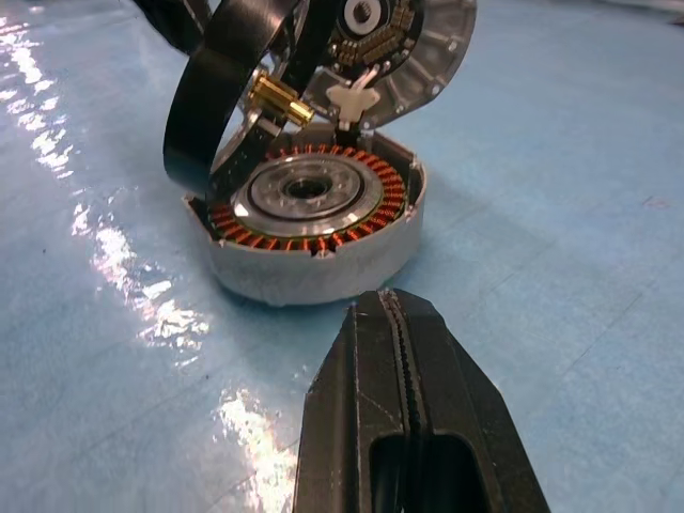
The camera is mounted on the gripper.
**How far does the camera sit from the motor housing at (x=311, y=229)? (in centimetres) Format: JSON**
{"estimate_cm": 15.6}

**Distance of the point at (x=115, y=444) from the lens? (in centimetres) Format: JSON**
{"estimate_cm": 13.5}

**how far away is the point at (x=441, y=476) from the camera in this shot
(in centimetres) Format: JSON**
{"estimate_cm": 6.1}

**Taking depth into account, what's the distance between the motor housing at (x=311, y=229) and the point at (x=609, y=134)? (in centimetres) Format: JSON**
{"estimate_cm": 22.1}

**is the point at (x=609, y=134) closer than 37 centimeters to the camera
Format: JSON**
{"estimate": true}

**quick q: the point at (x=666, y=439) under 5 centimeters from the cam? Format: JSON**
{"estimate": false}

